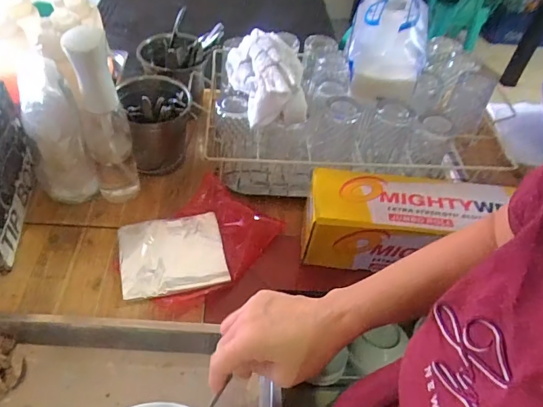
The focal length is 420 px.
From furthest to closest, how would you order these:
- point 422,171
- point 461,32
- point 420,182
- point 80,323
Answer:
1. point 461,32
2. point 422,171
3. point 420,182
4. point 80,323

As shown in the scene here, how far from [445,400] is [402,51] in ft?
1.815

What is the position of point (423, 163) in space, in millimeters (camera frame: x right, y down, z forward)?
(247, -66, 707)

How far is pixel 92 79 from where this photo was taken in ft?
1.728

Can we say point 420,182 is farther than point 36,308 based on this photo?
Yes

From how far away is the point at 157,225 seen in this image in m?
0.656

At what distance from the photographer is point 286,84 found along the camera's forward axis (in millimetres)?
591

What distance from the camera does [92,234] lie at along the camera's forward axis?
25.23 inches

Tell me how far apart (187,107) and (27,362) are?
429 millimetres

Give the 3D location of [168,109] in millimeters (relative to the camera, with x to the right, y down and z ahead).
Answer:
(-158, -144, 634)

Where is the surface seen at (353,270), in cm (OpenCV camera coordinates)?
(12.4, 10.2, 65.3)

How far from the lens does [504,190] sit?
24.89 inches

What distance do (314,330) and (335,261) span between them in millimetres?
287

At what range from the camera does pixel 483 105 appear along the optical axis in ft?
2.424

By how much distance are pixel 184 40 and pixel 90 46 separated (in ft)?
1.258

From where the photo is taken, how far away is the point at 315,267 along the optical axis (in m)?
0.649

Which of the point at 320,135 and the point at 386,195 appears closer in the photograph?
the point at 386,195

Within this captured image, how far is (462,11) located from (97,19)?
6.832 feet

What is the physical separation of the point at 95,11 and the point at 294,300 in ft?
2.272

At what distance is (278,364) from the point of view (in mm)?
356

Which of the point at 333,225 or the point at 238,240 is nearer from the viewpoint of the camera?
the point at 333,225

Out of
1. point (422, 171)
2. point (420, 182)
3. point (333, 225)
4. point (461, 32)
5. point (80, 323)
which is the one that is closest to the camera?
point (80, 323)

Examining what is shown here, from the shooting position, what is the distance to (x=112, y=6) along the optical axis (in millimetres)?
1285
